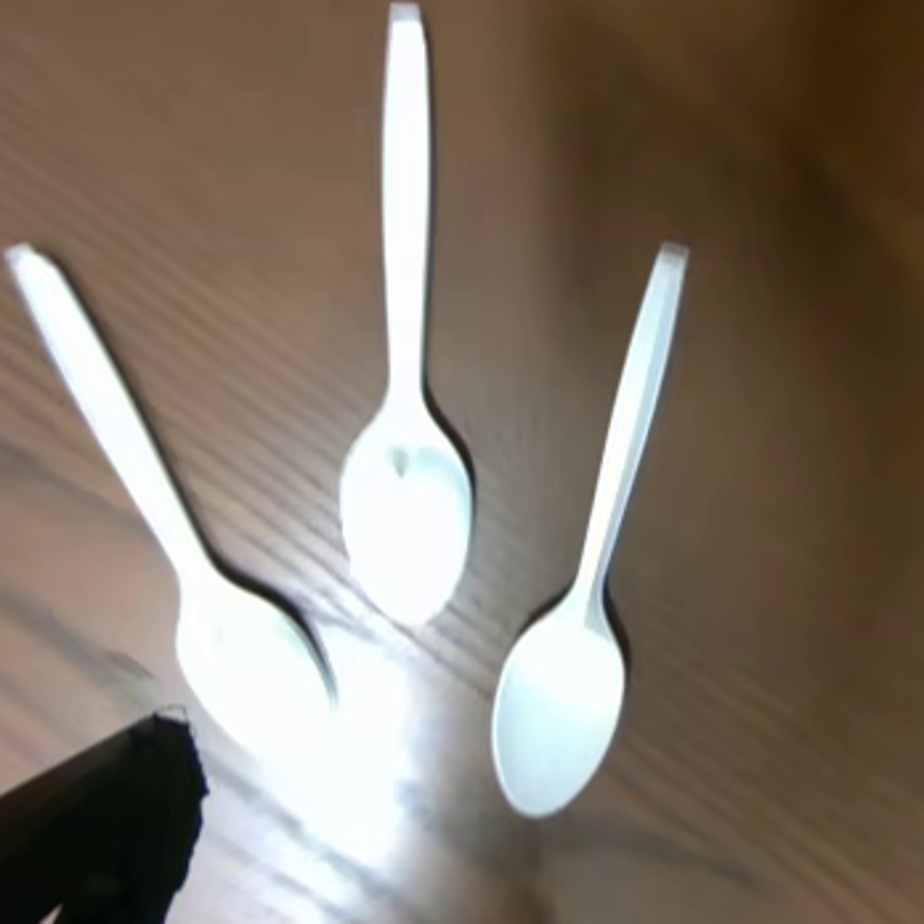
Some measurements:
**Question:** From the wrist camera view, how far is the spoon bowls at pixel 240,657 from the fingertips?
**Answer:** approx 7.5 inches

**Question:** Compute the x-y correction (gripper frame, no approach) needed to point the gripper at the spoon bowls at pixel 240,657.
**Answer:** 3.9 inches left and 3.7 inches down

